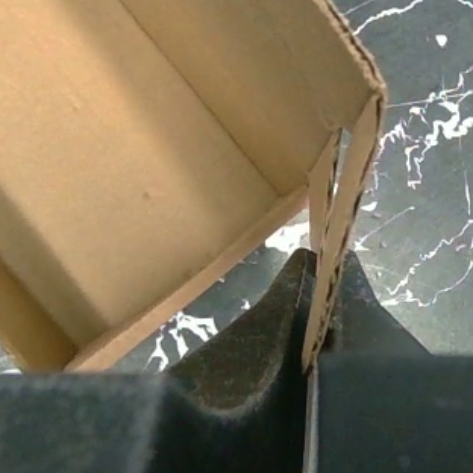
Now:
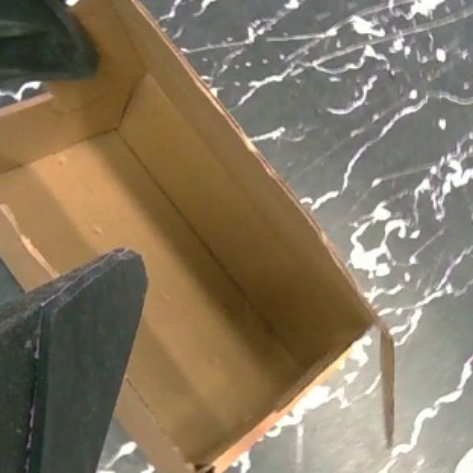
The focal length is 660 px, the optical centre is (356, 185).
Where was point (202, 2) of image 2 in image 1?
out of view
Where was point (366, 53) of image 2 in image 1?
out of view
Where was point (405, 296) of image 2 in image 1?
hidden
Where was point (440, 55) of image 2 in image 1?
out of view
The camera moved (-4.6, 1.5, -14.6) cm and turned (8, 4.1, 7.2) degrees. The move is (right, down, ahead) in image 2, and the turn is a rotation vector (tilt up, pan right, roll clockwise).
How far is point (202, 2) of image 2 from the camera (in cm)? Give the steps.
Match in image 1: out of view, so can't triangulate
Estimated depth ≈ 40.7 cm
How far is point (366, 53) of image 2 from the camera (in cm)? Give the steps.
Match in image 1: out of view, so can't triangulate
Estimated depth ≈ 42.5 cm
